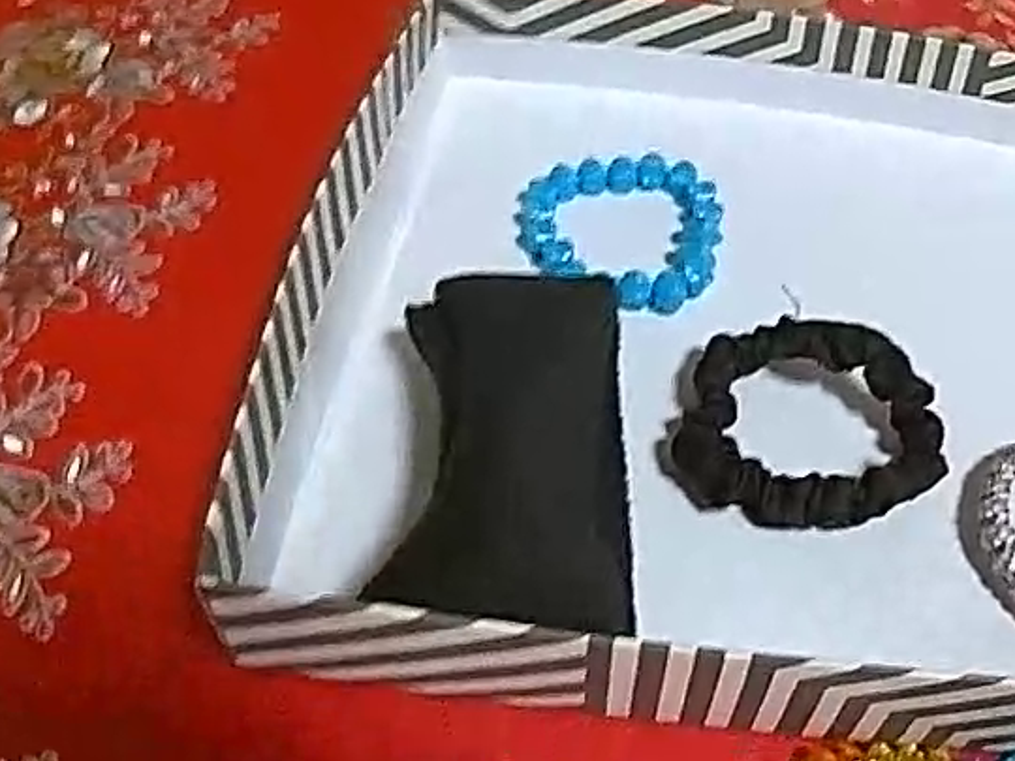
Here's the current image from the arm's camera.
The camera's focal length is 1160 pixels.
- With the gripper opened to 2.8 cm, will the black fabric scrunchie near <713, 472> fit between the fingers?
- No
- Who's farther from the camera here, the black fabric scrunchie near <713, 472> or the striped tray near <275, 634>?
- The black fabric scrunchie
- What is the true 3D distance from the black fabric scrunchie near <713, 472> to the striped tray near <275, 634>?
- 107 mm
